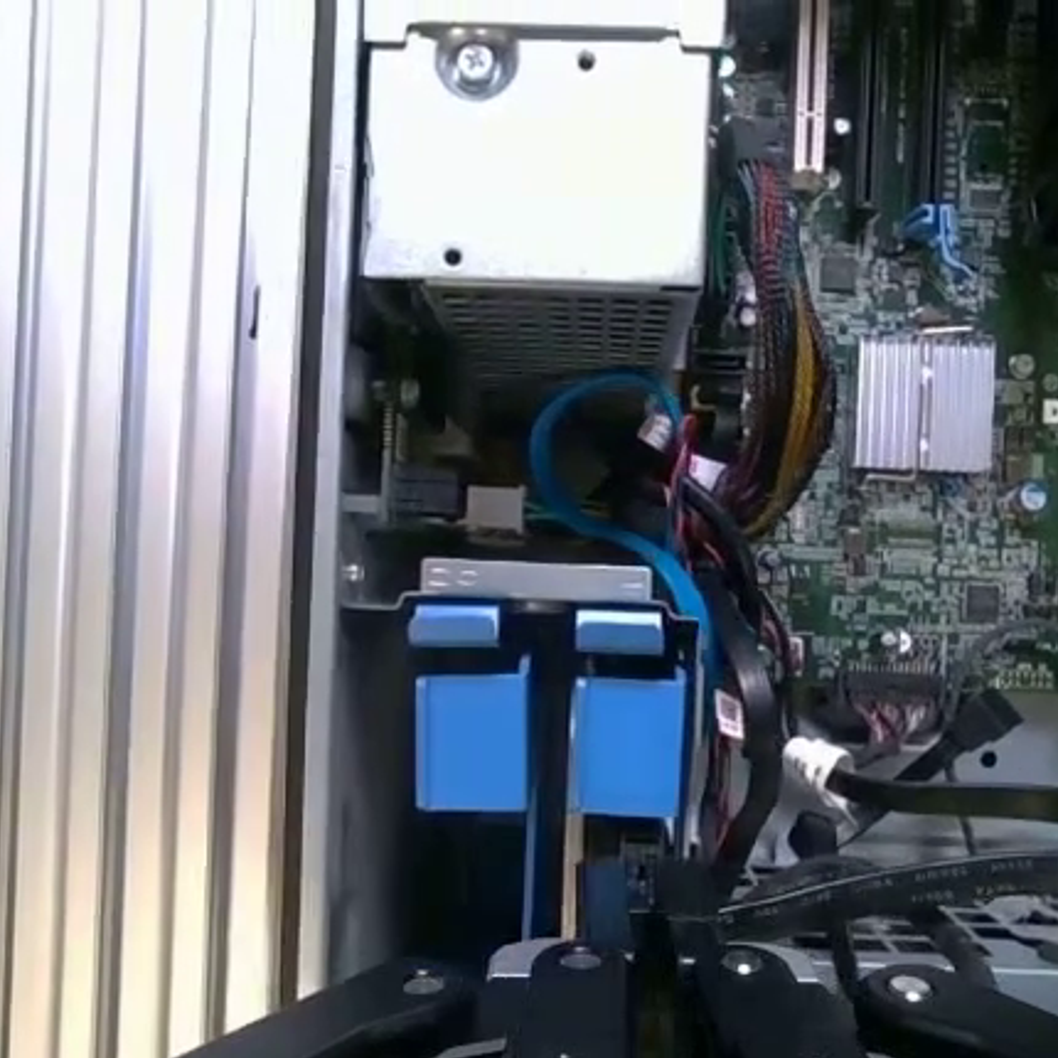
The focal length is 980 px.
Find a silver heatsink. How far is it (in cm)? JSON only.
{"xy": [923, 387], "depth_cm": 30.7}
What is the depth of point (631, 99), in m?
0.17
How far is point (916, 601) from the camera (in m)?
0.32
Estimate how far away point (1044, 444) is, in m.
0.32
